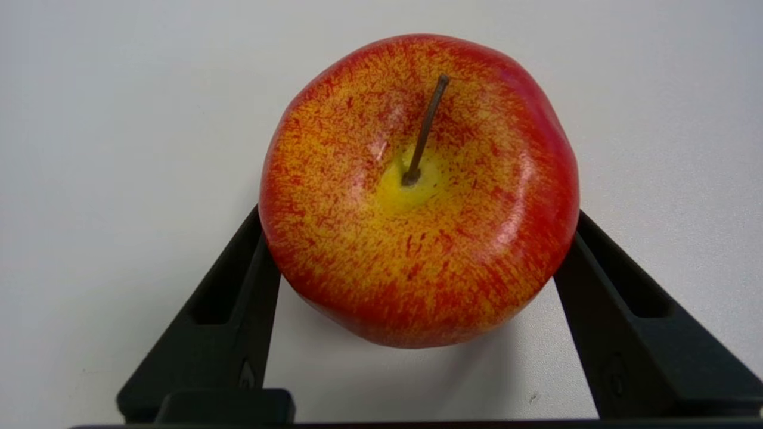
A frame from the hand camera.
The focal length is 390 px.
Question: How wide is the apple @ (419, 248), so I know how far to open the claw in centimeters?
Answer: The physical width of the apple @ (419, 248) comes out to 6.6 centimetres.

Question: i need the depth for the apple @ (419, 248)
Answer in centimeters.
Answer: The apple @ (419, 248) appears at a camera distance of 7.2 centimetres.

